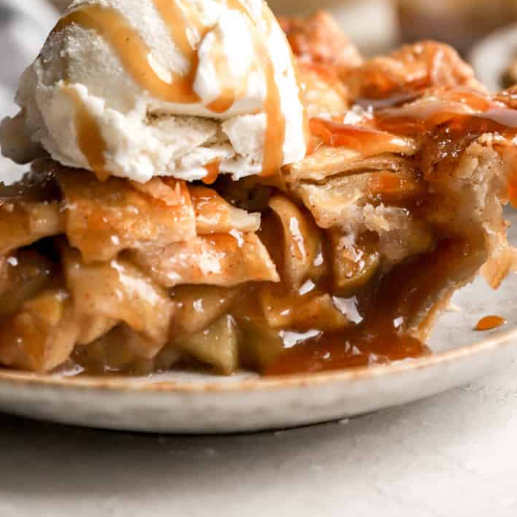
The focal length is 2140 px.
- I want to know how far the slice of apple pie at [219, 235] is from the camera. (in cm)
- Roughly 40.0 centimeters.
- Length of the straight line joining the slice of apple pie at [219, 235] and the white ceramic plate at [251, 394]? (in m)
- Just about 0.048 meters.
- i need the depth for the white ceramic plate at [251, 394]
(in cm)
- About 35.8 centimeters.
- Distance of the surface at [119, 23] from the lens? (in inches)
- Roughly 16.1 inches from the viewpoint.
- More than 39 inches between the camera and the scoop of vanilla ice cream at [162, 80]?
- no
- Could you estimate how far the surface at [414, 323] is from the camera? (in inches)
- About 16.2 inches.
